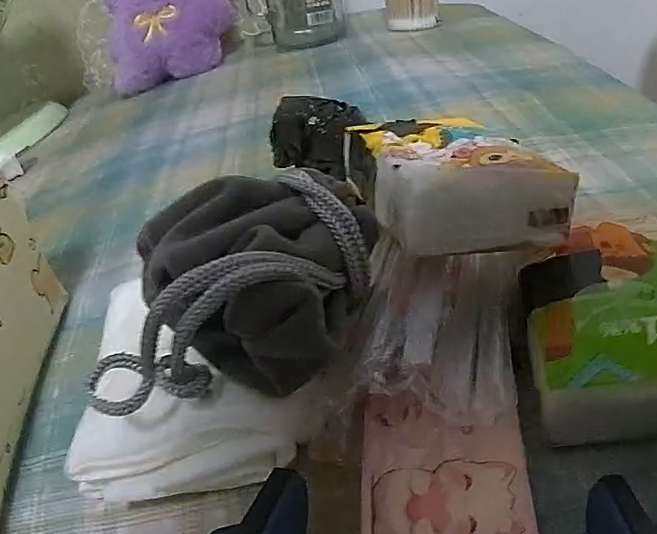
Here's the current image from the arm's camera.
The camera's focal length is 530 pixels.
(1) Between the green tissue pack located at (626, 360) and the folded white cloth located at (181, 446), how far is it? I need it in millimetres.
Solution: 109 mm
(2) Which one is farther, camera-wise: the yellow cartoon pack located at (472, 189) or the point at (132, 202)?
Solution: the point at (132, 202)
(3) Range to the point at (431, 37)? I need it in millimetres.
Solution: 458 mm
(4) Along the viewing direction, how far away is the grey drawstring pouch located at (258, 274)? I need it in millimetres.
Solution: 109 mm
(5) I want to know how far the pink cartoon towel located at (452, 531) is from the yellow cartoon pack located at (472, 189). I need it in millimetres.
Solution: 83 mm
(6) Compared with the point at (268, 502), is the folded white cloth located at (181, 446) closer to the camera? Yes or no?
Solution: no
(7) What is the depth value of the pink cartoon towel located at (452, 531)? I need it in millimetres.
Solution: 102 mm
